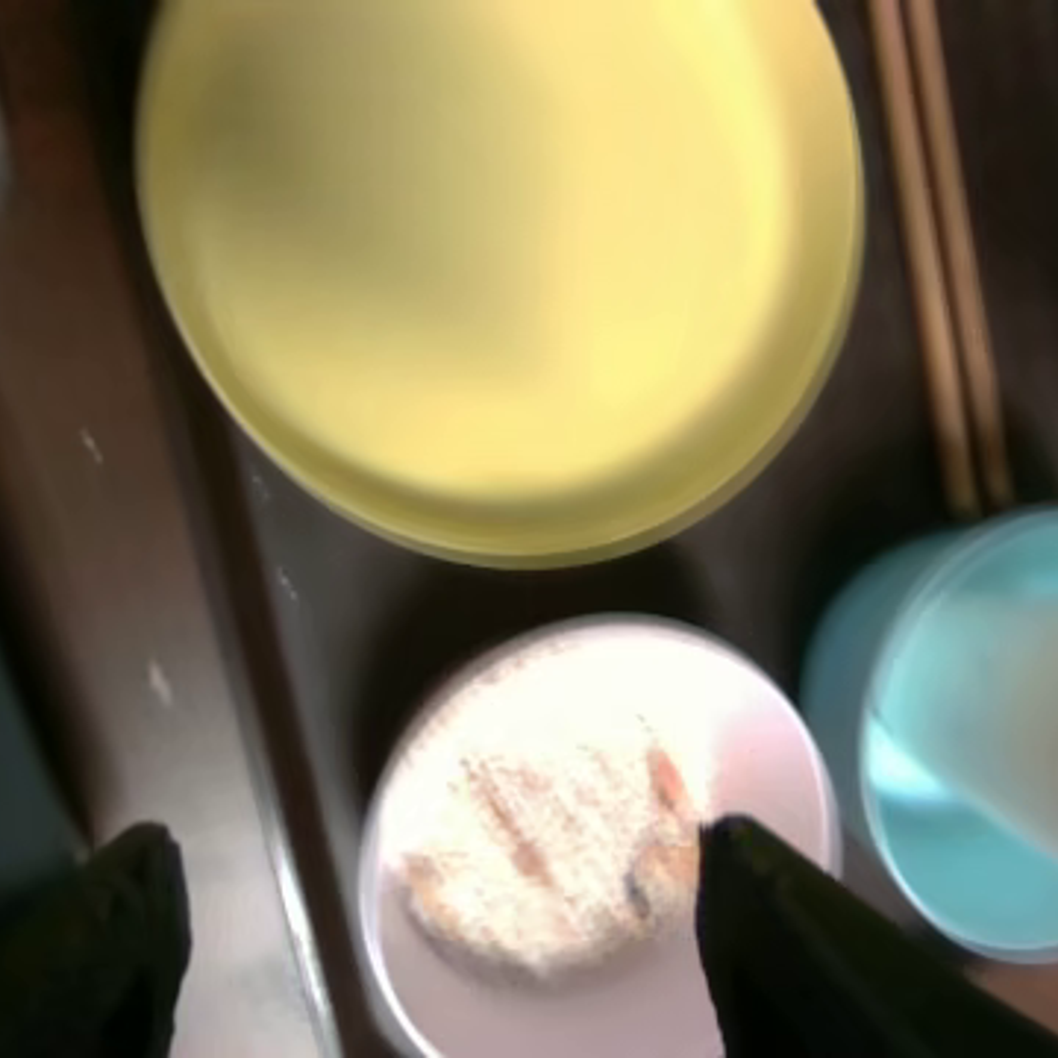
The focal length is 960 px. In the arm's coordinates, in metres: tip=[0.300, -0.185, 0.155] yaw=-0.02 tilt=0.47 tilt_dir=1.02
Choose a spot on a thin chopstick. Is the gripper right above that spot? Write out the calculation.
Thin chopstick: at (936, 368)
Spot straight below the gripper: (277, 626)
Offset right in the image ≈ 0.195 m
Offset up in the image ≈ 0.073 m
Image right, in the arm's axes = (cos(yaw), sin(yaw)) = (cos(-0.02), sin(-0.02)) = (1.000, -0.020)
Image up, in the arm's axes = (-sin(yaw), cos(yaw)) = (0.020, 1.000)
Move = offset right × image right + offset up × image up = 0.195 × (1.000, -0.020) + 0.073 × (0.020, 1.000) = (0.196, 0.069) m
Target = tip + move = (0.300, -0.185) + (0.196, 0.069) = (0.496, -0.116) m
Length of the move = √(0.196² + 0.069²) = 0.208 m
Lined up (within 0.02 m)? 0.208 ≥ 0.02, so no
